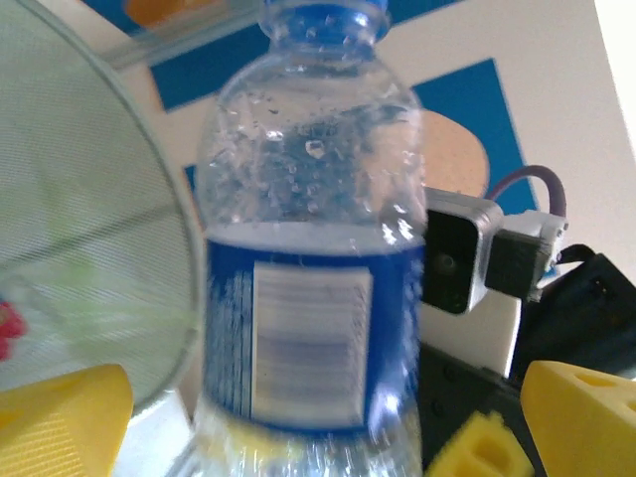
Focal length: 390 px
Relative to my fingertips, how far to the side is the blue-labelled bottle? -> 0.3 centimeters to the left
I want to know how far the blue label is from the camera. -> 8.1 centimeters
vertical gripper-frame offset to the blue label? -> 1.8 centimeters up
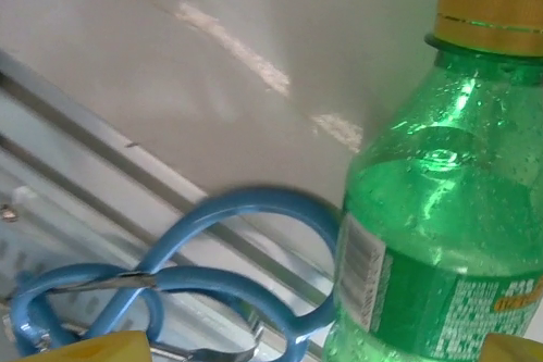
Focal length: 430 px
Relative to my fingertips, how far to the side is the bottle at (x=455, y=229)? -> 3.2 centimeters to the right
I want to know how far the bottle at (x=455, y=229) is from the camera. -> 9.9 centimeters
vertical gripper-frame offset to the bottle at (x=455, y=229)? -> 2.2 centimeters up
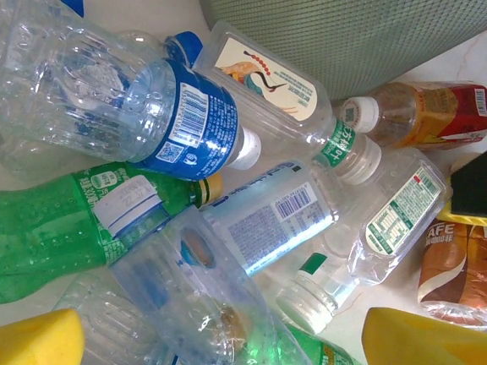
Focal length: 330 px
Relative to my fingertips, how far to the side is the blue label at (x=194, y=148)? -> 1.4 centimeters to the left
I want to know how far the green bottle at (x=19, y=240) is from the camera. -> 17.8 centimeters
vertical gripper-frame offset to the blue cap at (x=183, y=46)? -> 7.0 centimeters up
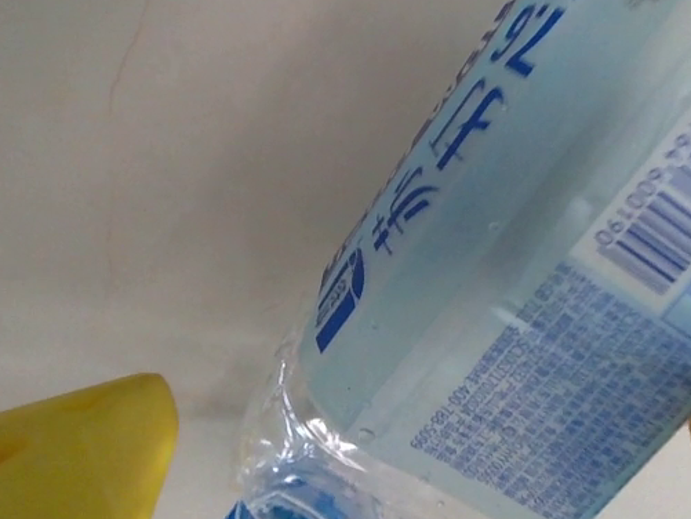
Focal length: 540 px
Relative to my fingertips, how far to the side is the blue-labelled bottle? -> 2.3 centimeters to the right
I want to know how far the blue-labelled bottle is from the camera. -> 6.3 centimeters
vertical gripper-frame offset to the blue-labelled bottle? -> 4.6 centimeters up
